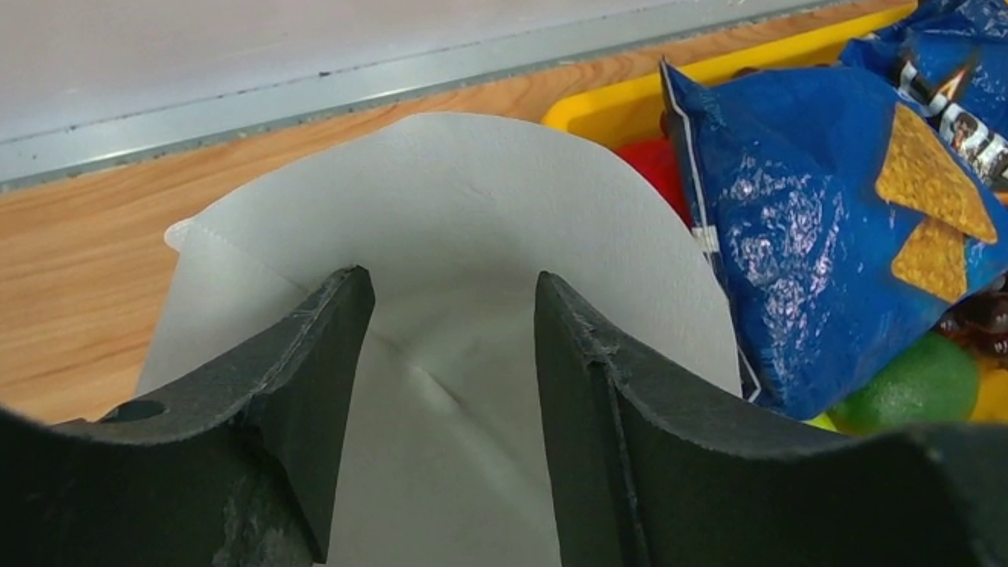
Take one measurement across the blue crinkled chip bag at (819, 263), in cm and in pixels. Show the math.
Physical span ≈ 15.3 cm
Opposite edges: (786, 70), (842, 396)
Span in the image = √((842 - 786)² + (396 - 70)²) = 331 px
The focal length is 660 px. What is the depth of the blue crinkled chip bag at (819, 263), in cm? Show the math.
Distance = focal length × physical span / span in the image = 660 × 15.3 / 331 = 30.5 cm
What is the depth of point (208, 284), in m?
0.14
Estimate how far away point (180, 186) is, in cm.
34.7
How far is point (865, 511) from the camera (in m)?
0.04
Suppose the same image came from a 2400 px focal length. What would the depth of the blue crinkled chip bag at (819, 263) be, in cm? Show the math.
Distance = focal length × physical span / span in the image = 2400 × 15.3 / 331 = 110.9 cm
